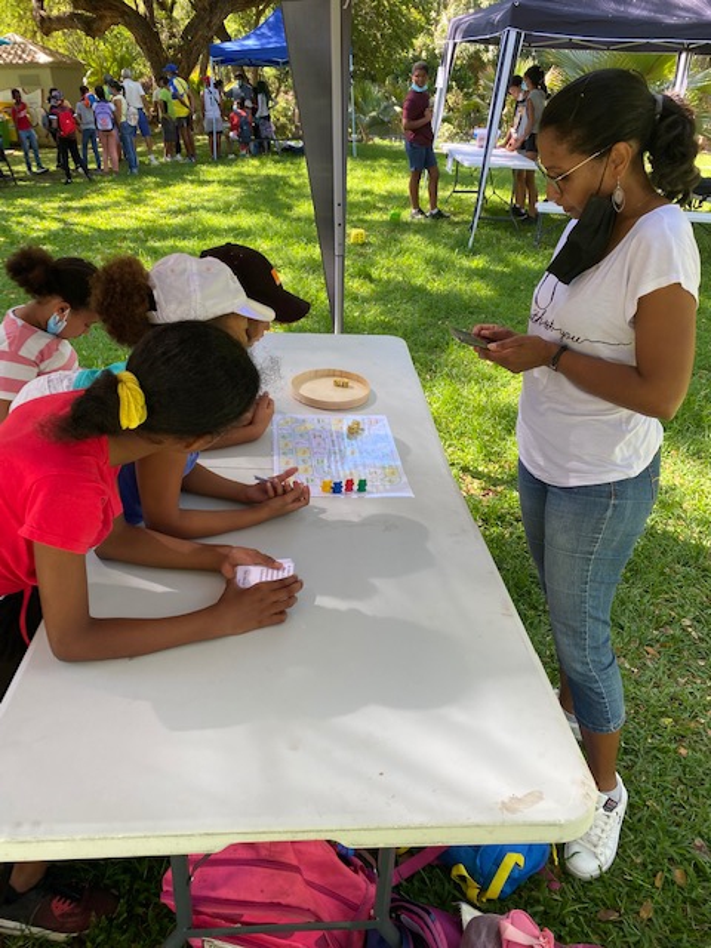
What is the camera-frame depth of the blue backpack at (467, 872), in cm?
149.4
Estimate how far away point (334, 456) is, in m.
1.72
